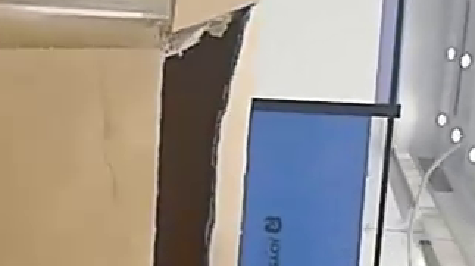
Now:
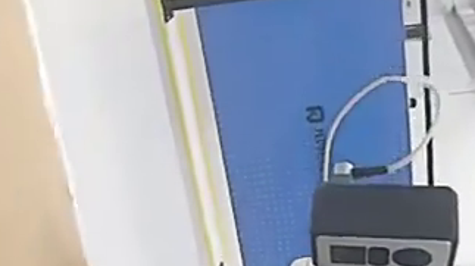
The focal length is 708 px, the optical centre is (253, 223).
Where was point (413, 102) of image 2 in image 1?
[371, 226]
